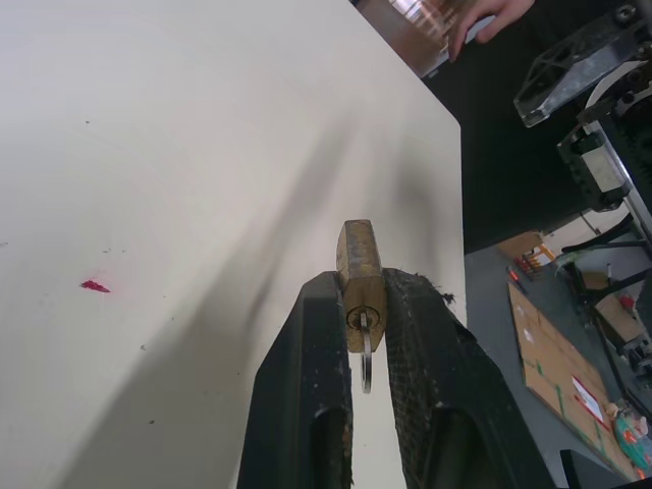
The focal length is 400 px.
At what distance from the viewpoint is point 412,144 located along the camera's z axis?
37.8cm

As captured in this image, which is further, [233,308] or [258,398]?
[233,308]

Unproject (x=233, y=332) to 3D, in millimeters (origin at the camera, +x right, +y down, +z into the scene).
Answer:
(-34, 32, 149)

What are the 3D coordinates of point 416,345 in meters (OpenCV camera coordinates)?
(0.015, 0.017, 0.069)

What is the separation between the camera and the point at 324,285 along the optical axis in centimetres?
8.8

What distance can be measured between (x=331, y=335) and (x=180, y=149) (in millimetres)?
138

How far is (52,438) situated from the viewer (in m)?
0.098

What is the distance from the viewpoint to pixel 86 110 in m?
0.154

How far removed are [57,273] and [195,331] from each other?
46mm

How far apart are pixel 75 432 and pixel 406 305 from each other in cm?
9.1

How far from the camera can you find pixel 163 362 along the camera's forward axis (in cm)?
12.6

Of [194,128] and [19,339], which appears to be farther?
[194,128]

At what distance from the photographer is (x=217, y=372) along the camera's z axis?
136 mm

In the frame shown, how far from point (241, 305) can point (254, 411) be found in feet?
0.322

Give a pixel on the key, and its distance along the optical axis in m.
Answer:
(364, 337), 0.096 m

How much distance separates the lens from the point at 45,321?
11.0 cm

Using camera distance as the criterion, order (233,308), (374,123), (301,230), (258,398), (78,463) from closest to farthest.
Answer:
(258,398) < (78,463) < (233,308) < (301,230) < (374,123)

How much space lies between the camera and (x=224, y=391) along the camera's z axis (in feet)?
0.440
